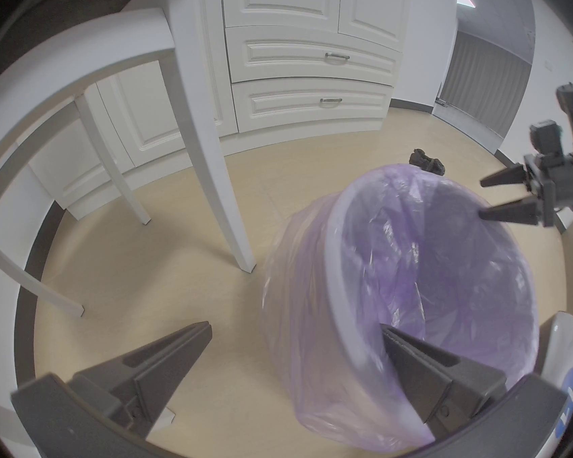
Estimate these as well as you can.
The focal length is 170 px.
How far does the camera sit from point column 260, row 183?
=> 21 inches
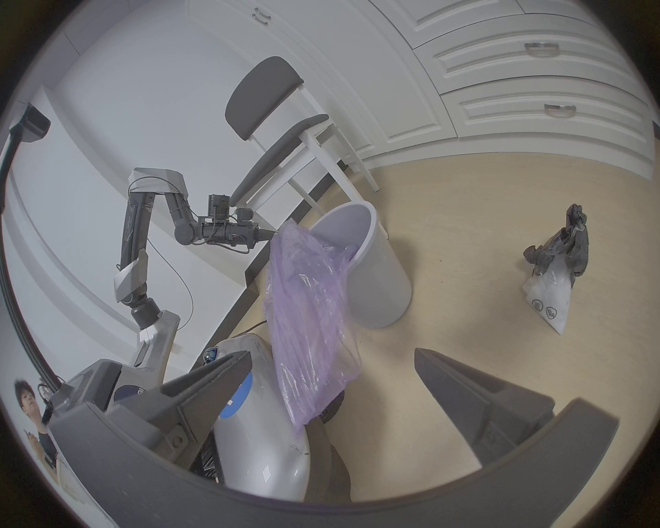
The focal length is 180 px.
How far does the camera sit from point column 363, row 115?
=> 28 inches
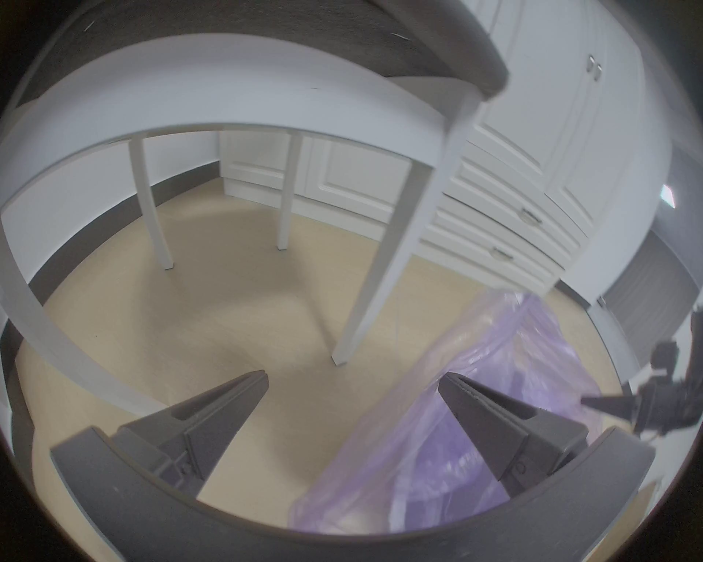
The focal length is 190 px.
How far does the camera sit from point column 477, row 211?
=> 22 inches
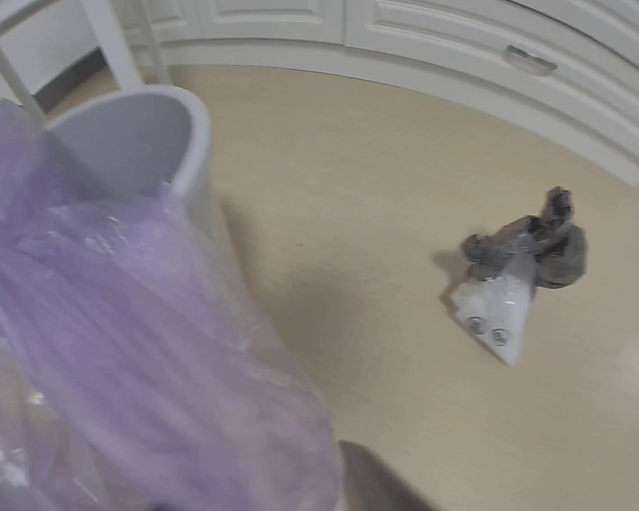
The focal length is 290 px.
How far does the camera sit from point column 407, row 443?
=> 10 inches
